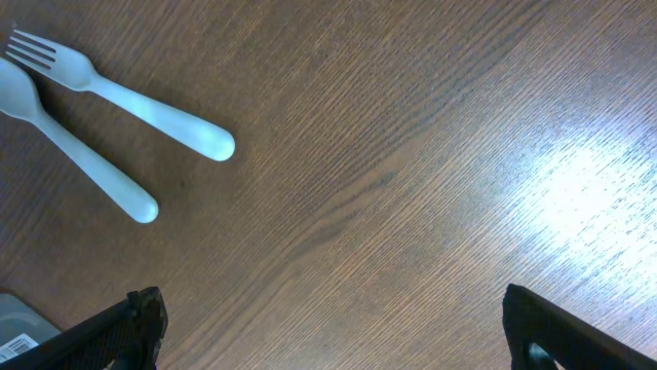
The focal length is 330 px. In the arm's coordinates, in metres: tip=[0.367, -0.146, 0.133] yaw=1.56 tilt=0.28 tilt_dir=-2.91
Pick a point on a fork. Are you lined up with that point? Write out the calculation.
Fork: at (69, 70)
Going straight down, the gripper lands at: (340, 202)
Gap right in the picture ≈ -0.184 m
Gap up in the picture ≈ 0.090 m
Picture right, in the arm's axes = (cos(yaw), sin(yaw)) = (cos(1.56), sin(1.56)) = (0.011, 1.000)
Picture up, in the arm's axes = (-sin(yaw), cos(yaw)) = (-1.000, 0.011)
Move = gap right × picture right + gap up × picture up = -0.184 × (0.011, 1.000) + 0.090 × (-1.000, 0.011) = (-0.092, -0.183) m
Target = tip + move = (0.367, -0.146) + (-0.092, -0.183) = (0.275, -0.329) m
Length of the move = √((-0.092)² + (-0.183)²) = 0.205 m
Lined up (within 0.02 m)? 0.205 ≥ 0.02, so no
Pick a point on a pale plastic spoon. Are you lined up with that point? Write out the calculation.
Pale plastic spoon: at (22, 107)
Going straight down, the gripper lands at: (340, 202)
Gap right in the picture ≈ -0.222 m
Gap up in the picture ≈ 0.065 m
Picture right, in the arm's axes = (cos(yaw), sin(yaw)) = (cos(1.56), sin(1.56)) = (0.011, 1.000)
Picture up, in the arm's axes = (-sin(yaw), cos(yaw)) = (-1.000, 0.011)
Move = gap right × picture right + gap up × picture up = -0.222 × (0.011, 1.000) + 0.065 × (-1.000, 0.011) = (-0.067, -0.221) m
Target = tip + move = (0.367, -0.146) + (-0.067, -0.221) = (0.300, -0.367) m
Length of the move = √((-0.067)² + (-0.221)²) = 0.231 m
Lined up (within 0.02 m)? 0.231 ≥ 0.02, so no
